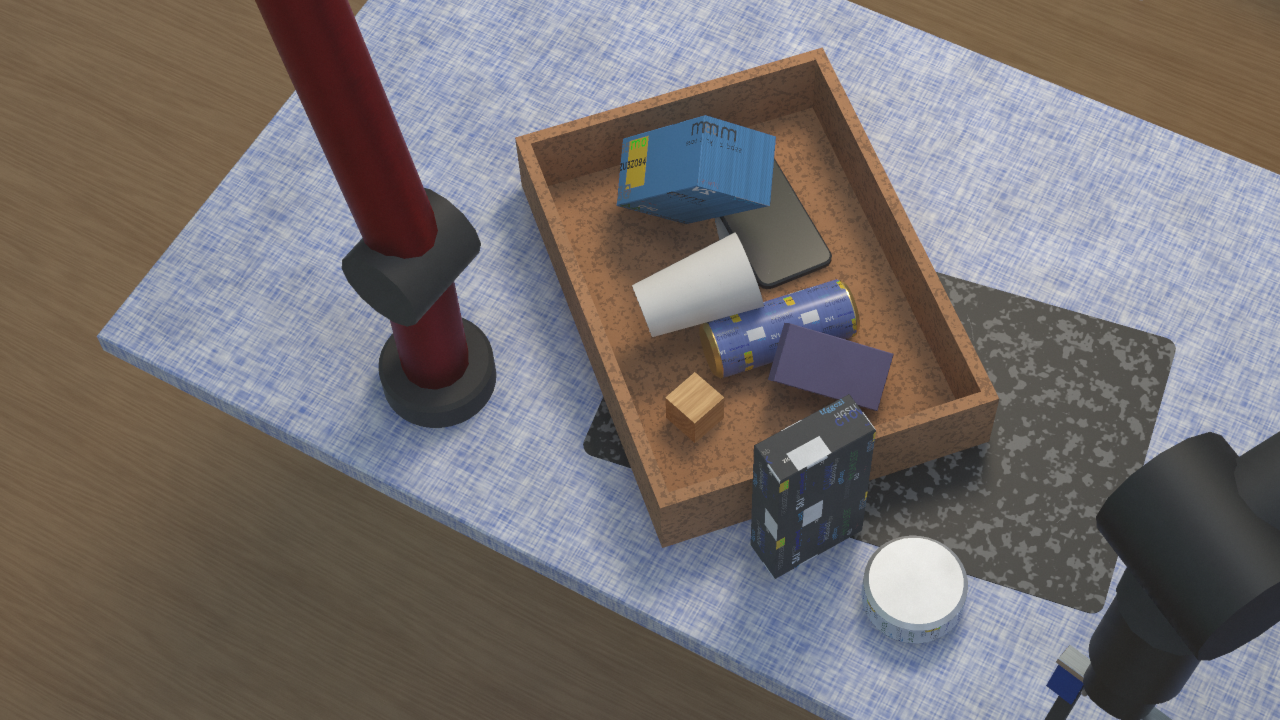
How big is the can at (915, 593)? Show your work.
Actual size ≈ 8.9 cm
Edge pixels: (915, 536), (915, 643)
Apparent size = 643 - 536 = 107 px
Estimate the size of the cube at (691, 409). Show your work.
Actual size ≈ 4.6 cm
Edge pixels: (676, 425), (713, 388)
Apparent size = sqrt((713 - 676)^2 + (425 - 388)^2) = 52 px
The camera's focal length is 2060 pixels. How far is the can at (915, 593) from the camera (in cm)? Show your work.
Depth = focal length * actual size / apparent size = 2060 * 8.9 / 107 = 171.3 cm
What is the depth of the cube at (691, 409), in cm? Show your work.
Depth = focal length * actual size / apparent size = 2060 * 4.6 / 52 = 182.2 cm
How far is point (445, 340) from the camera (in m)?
1.729
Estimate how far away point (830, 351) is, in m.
1.766
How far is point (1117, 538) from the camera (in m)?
1.331
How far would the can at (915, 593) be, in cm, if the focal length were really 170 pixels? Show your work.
Depth = focal length * actual size / apparent size = 170 * 8.9 / 107 = 14.1 cm
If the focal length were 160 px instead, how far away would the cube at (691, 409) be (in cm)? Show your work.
Depth = focal length * actual size / apparent size = 160 * 4.6 / 52 = 14.2 cm
